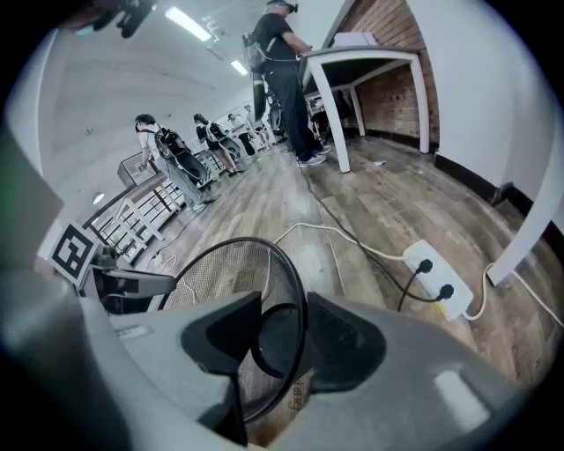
- Tell me how far into the scene the spot at column 249, row 265 sits, measured from the camera. Report lengths in mm.
- That's 531 mm.
- Tell me how far into the scene the spot at column 361, row 240 sits, measured from the camera. Report lengths in mm.
- That's 412 mm.
- Tell me how far into the scene the spot at column 321, row 239 sits, measured from the camera. Report lengths in mm.
- That's 493 mm.
